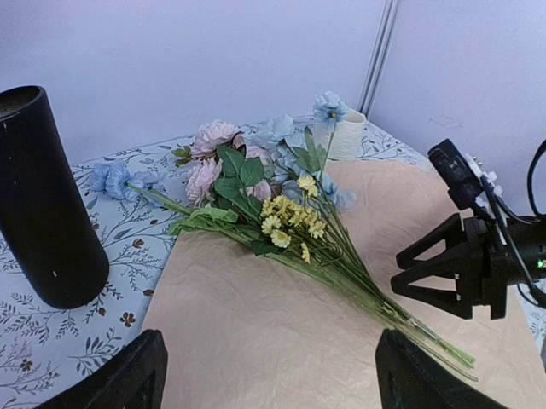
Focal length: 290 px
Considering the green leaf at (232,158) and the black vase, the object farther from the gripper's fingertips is the green leaf.
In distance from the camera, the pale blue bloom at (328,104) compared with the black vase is farther.
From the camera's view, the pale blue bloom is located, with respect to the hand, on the right.
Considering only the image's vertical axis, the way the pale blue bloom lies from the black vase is up.
